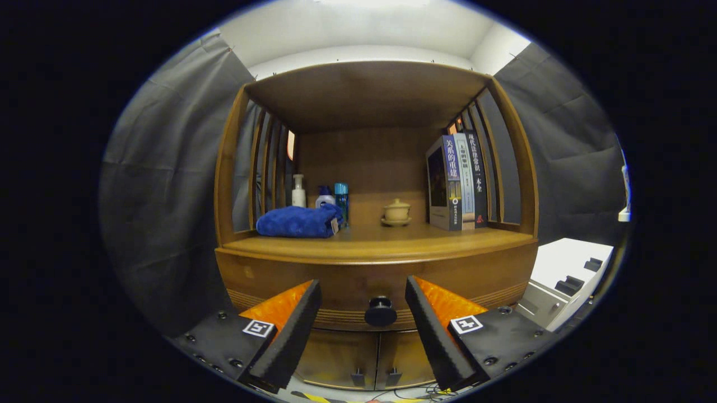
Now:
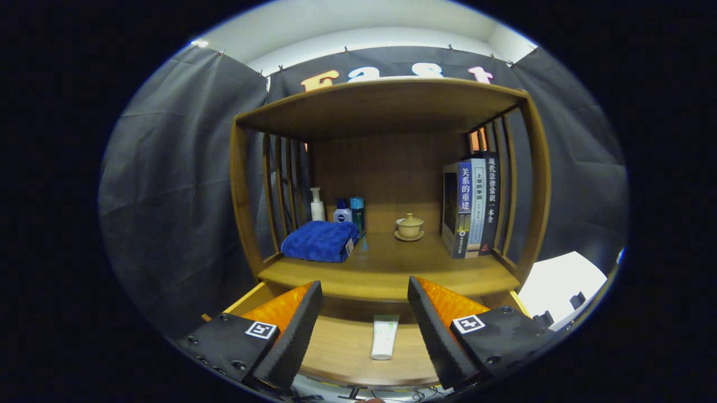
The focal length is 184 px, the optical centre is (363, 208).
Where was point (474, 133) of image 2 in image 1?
[452, 126]
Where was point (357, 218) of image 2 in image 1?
[340, 204]
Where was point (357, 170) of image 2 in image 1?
[341, 160]
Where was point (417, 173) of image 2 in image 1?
[400, 163]
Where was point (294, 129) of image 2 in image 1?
[288, 110]
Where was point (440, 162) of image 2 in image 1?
[423, 152]
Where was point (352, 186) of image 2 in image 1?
[336, 177]
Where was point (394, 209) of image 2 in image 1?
[379, 198]
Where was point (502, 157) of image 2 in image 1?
[480, 135]
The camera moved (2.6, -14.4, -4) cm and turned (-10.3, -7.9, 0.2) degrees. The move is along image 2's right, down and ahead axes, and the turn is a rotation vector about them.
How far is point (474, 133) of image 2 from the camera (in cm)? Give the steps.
Match in image 1: (452, 126)
Lens distortion: too large to triangulate
Estimated depth ~ 44.1 cm
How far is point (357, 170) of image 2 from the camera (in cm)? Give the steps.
Match in image 1: (341, 160)
Lens distortion: too large to triangulate
Estimated depth ~ 60.1 cm
